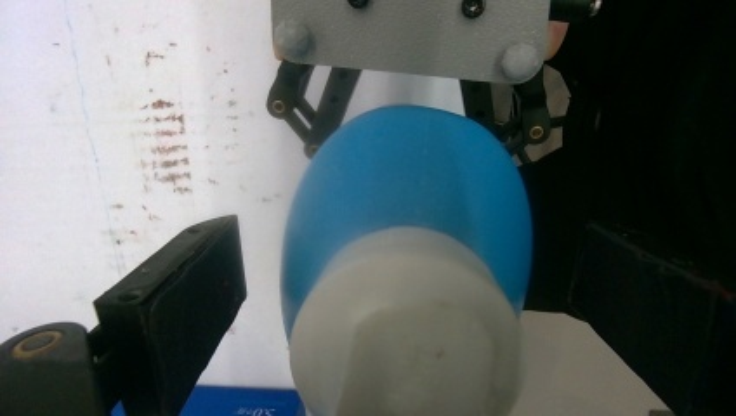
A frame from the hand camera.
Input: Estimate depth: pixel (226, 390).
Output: 351 millimeters
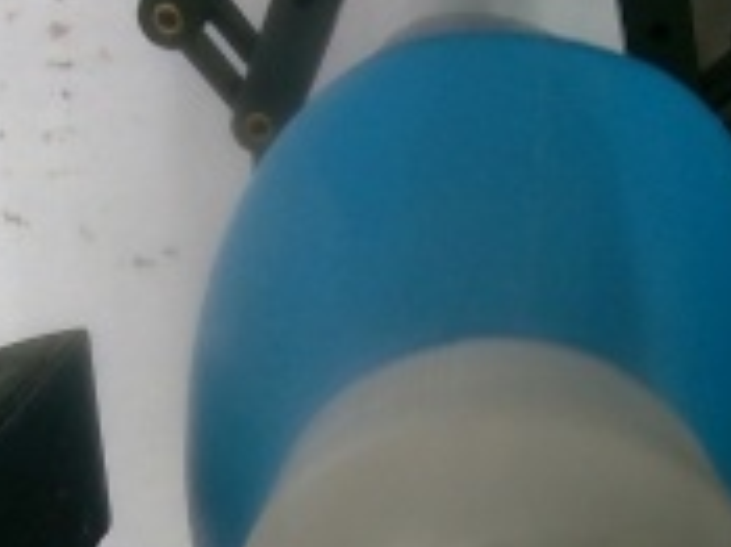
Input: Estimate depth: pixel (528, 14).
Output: 293 millimeters
